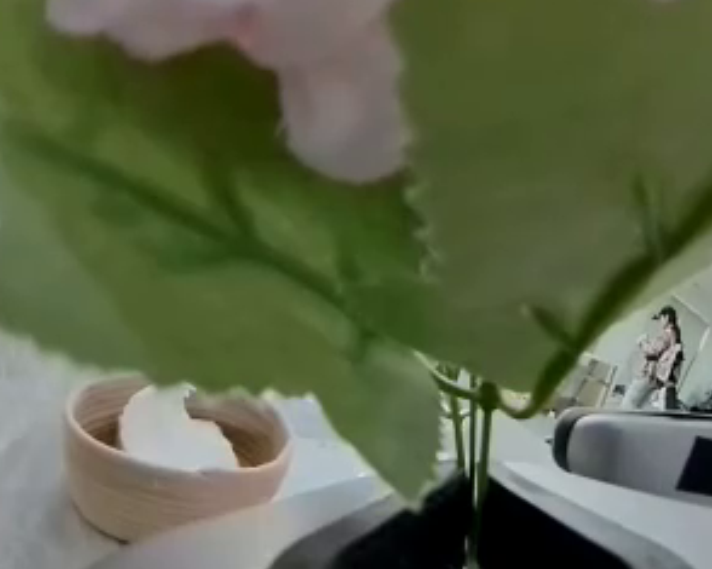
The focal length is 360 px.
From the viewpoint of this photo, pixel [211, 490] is 28 centimeters away.
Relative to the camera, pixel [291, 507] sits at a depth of 39 centimeters.
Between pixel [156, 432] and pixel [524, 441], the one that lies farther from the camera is pixel [524, 441].
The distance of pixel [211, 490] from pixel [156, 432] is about 8 centimeters.
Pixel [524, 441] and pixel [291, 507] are 68 centimeters apart.
